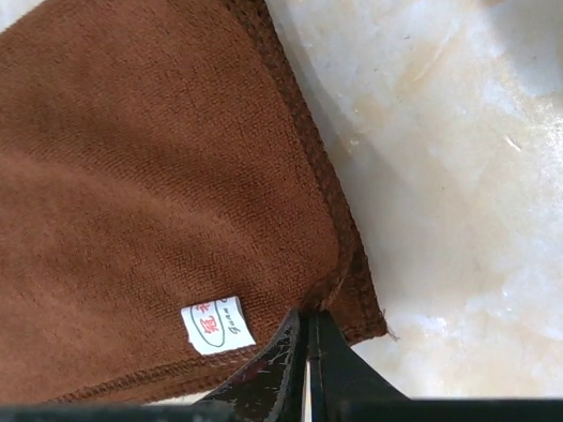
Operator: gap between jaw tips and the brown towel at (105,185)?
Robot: 9.1 centimeters
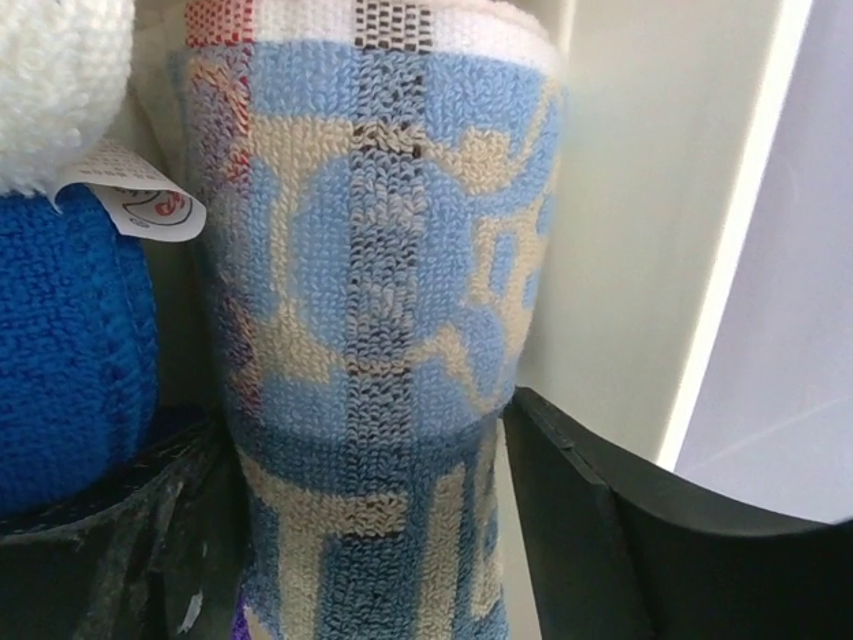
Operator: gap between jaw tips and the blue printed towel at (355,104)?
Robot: 8.7 centimeters
